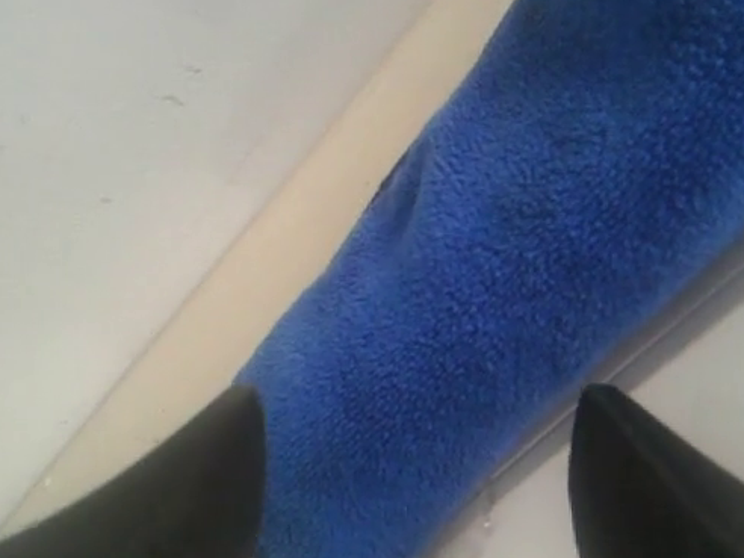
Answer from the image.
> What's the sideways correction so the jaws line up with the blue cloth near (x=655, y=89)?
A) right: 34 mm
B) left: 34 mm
A) right: 34 mm
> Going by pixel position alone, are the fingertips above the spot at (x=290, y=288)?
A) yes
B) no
B) no
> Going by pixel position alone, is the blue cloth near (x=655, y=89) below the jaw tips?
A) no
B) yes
A) no
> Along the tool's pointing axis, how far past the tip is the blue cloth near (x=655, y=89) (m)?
0.017 m
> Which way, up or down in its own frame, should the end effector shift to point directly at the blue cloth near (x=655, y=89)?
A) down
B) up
B) up
